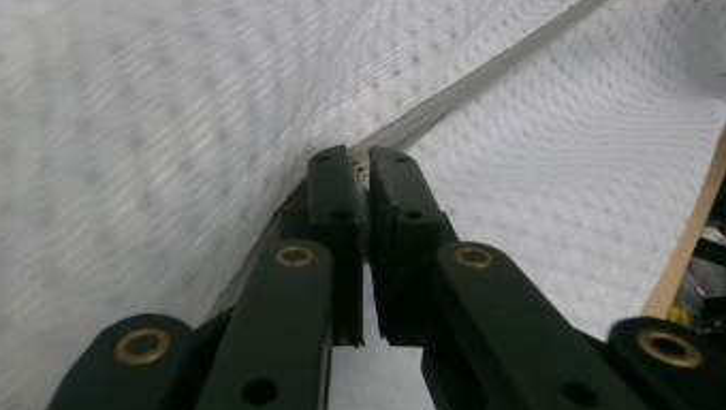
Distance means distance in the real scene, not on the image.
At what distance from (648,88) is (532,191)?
101 millimetres

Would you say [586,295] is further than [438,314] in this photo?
Yes

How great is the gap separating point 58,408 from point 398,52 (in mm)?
130

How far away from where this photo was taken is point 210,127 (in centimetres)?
11.1

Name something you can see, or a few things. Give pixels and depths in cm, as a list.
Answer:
- cloth (139, 103): 10.2 cm

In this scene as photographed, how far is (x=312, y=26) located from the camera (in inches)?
5.26

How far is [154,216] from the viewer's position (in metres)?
0.094

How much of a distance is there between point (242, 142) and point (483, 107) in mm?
89

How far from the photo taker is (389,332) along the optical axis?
0.087 metres

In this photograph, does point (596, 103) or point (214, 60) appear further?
point (596, 103)

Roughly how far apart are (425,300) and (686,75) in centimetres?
21.2

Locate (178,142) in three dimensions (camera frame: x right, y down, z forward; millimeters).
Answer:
(-43, -15, 106)

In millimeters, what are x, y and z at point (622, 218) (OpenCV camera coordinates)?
(95, 5, 178)

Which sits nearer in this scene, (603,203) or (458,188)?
(458,188)

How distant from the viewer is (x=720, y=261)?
1.308 meters

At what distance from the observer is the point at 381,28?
0.494 ft

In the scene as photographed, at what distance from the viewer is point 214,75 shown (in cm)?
11.3

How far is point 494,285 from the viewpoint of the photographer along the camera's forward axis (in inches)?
2.73
